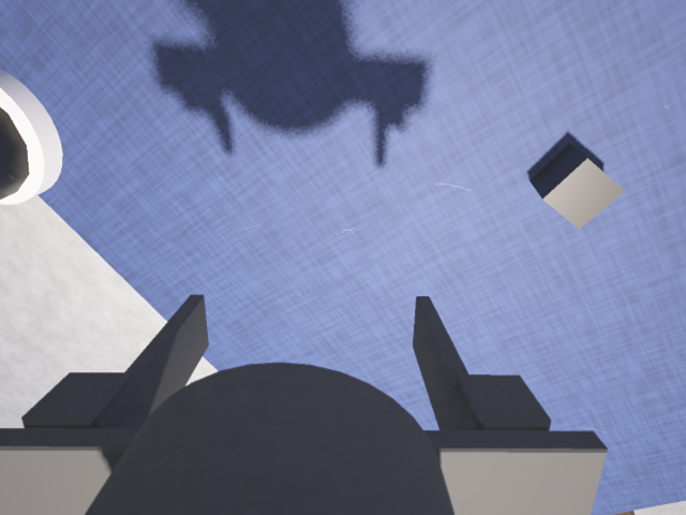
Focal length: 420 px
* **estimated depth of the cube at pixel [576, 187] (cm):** 22.3
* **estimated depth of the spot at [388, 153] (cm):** 25.6
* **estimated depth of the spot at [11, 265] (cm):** 137.7
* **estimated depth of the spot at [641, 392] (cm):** 32.3
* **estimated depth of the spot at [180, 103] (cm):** 25.7
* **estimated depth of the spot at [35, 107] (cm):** 26.4
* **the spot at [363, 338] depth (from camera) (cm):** 33.3
